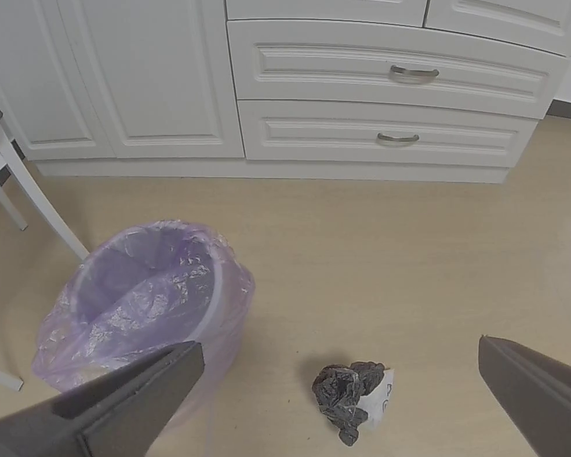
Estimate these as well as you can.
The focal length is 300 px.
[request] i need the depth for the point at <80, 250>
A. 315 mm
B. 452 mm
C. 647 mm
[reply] C. 647 mm
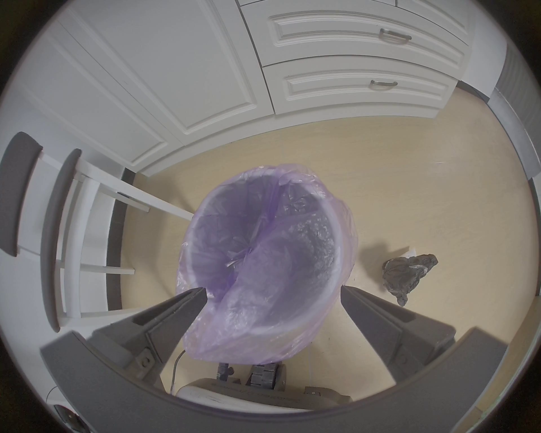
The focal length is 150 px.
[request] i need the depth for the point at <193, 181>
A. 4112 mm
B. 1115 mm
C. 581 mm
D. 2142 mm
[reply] C. 581 mm
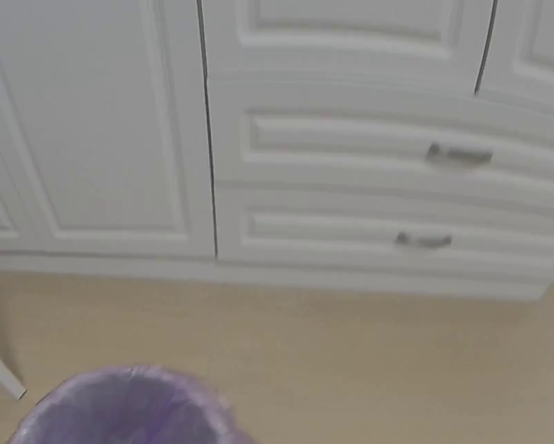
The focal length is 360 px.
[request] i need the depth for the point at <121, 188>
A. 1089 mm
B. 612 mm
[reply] B. 612 mm
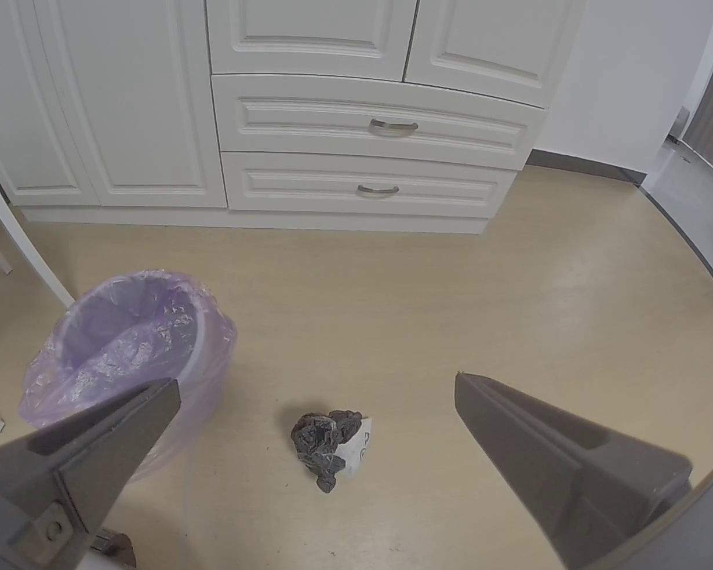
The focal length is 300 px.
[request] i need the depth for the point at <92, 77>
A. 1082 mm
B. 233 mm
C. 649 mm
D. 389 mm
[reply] D. 389 mm
